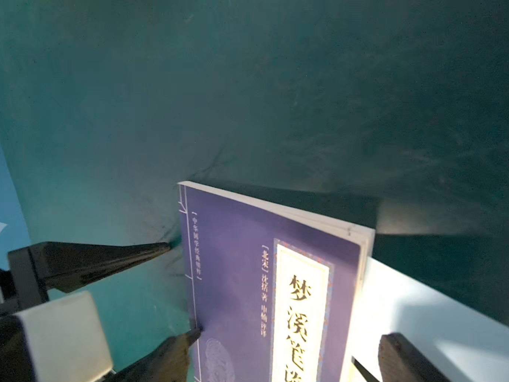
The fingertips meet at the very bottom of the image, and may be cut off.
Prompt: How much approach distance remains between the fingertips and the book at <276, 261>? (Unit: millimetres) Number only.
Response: 48

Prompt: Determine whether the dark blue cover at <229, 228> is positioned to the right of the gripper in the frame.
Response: Nope

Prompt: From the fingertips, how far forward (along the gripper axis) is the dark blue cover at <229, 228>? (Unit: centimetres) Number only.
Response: 6.9

